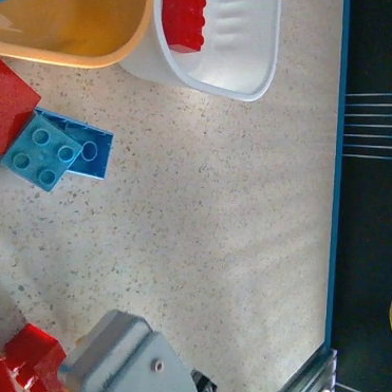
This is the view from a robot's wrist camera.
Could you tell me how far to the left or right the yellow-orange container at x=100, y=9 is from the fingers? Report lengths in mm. 56 millimeters left.
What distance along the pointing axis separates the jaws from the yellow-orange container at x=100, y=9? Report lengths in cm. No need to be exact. Approx. 20 centimeters.
